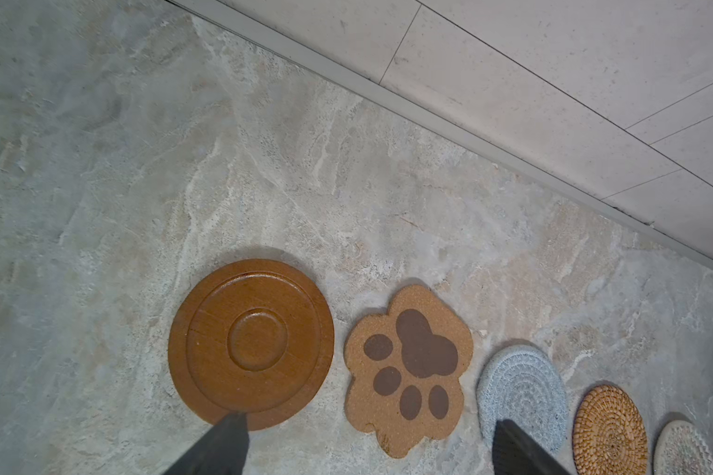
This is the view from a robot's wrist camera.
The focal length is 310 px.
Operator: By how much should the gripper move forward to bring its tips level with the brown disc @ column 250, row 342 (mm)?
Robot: 107 millimetres
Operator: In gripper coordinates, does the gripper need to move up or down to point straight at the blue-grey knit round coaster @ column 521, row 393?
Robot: down
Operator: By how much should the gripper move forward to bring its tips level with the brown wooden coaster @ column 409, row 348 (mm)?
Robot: 136 millimetres
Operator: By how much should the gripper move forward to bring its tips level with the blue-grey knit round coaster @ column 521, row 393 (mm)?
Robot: 143 millimetres
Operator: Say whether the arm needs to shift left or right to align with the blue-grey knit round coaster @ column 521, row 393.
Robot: right
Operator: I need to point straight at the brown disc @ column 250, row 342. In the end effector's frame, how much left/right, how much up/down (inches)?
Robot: 3.5 inches to the left / 2.8 inches down
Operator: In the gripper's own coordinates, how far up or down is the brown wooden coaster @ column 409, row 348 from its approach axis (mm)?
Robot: 106 millimetres down
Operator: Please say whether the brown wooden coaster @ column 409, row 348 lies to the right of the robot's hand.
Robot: yes
